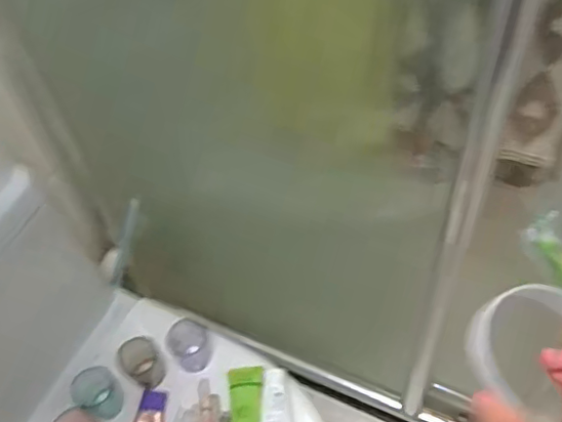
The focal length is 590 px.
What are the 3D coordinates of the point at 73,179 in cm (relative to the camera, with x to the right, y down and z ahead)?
(-43.3, -6.5, 123.7)

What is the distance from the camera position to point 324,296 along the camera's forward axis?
171.3 centimetres

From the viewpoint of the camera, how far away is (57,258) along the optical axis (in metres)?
1.275

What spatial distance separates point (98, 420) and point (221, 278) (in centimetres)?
76.7

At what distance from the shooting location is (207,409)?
911 millimetres

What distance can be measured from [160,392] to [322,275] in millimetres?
830

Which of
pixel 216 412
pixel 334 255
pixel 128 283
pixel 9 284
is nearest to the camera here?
pixel 216 412

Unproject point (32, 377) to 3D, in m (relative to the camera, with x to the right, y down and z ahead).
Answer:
(-0.545, 0.365, 1.300)

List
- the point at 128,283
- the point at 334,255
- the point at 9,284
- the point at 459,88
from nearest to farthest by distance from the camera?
the point at 459,88 < the point at 9,284 < the point at 128,283 < the point at 334,255

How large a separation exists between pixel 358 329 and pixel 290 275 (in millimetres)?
252

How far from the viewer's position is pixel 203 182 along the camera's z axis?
152.6 centimetres

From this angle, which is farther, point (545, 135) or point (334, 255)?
point (334, 255)

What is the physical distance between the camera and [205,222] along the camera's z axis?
5.152 ft

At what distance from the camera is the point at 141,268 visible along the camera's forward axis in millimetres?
1532

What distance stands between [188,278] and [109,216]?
0.353 meters

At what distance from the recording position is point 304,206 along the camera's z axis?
1.631 metres

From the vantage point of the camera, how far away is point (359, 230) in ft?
5.413

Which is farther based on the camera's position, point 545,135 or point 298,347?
point 298,347

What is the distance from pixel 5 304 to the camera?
119.8 centimetres

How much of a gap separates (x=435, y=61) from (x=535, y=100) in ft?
0.381

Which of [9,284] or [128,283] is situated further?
[128,283]

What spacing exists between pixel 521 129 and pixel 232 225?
102.6 cm

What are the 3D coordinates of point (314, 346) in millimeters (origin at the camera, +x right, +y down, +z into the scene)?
(97, 397, 1736)
